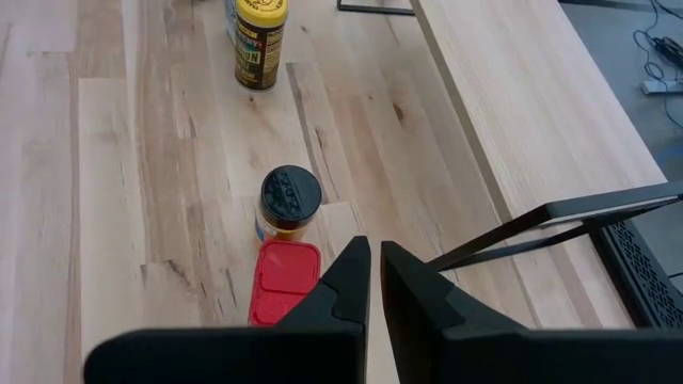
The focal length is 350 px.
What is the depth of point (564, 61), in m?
0.355
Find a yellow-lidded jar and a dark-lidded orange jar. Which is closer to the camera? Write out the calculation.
Yellow-lidded jar: at (250, 74), depth ≈ 38.9 cm
Dark-lidded orange jar: at (290, 198), depth ≈ 25.1 cm
Depths: 25.1 < 38.9
Answer: dark-lidded orange jar
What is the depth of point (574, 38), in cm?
37.8
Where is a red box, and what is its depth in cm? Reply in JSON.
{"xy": [288, 265], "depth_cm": 26.1}
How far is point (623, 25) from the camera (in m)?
2.394
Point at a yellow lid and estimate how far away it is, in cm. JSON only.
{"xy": [261, 15], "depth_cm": 31.9}
